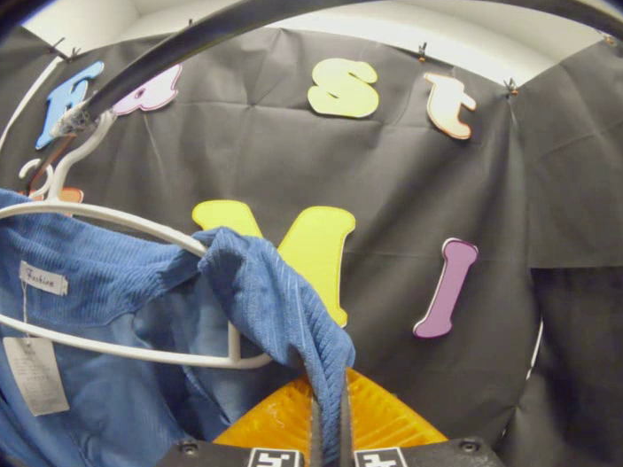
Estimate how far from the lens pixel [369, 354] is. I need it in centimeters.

60.6cm.

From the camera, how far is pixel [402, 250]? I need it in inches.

25.4in.

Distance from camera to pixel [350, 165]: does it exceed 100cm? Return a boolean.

False

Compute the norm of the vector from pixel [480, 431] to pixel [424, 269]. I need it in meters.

0.714m.

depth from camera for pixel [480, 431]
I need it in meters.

0.596m.

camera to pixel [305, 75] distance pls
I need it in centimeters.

67.9cm.

